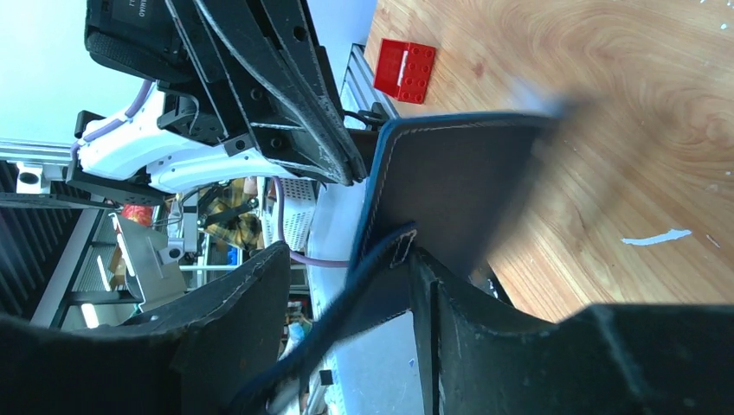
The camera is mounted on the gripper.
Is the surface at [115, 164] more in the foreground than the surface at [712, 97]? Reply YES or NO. NO.
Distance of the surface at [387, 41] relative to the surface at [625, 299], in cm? 38.5 cm.
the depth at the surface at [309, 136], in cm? 19.5 cm.
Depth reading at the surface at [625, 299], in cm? 20.3 cm.
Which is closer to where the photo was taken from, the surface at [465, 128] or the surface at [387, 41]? The surface at [465, 128].
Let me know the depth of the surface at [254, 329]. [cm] 9.8 cm.
